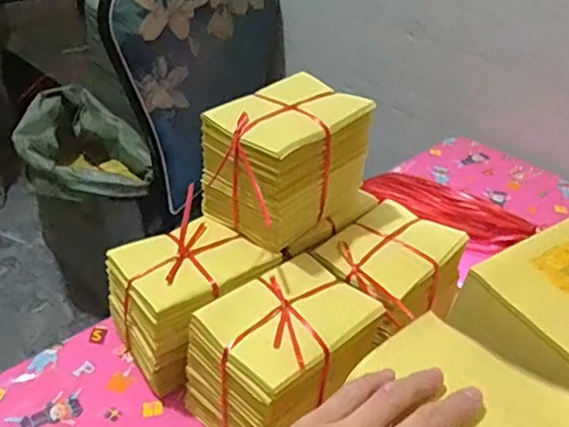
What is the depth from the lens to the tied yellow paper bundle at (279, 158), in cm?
66.9
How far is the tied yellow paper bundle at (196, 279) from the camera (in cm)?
67.0
